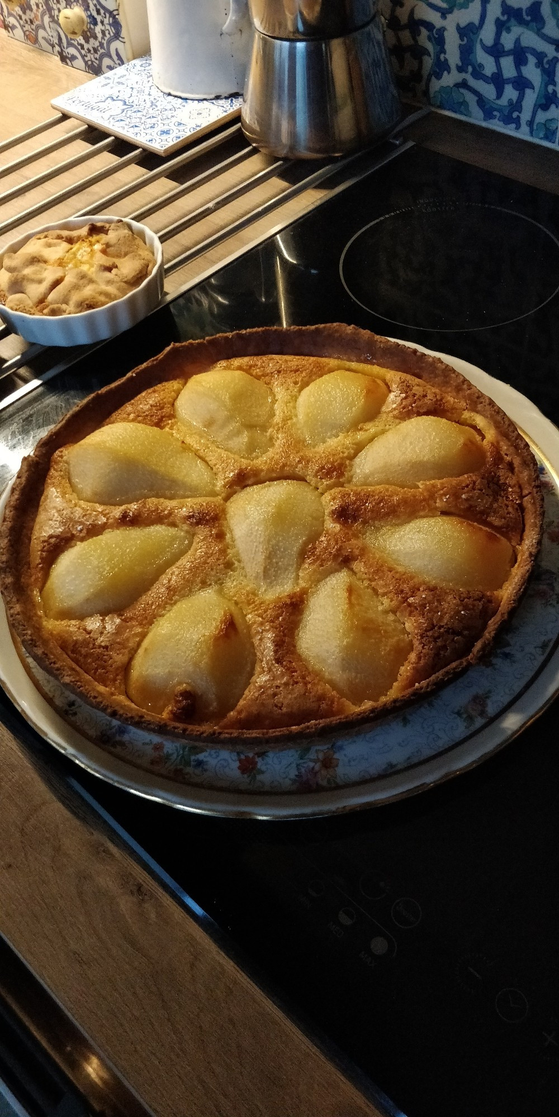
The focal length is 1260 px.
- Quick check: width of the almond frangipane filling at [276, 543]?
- The almond frangipane filling at [276, 543] has a width of 29.0 centimetres.
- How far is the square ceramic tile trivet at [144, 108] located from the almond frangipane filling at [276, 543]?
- The almond frangipane filling at [276, 543] lies at a distance from the square ceramic tile trivet at [144, 108] of about 55.5 centimetres.
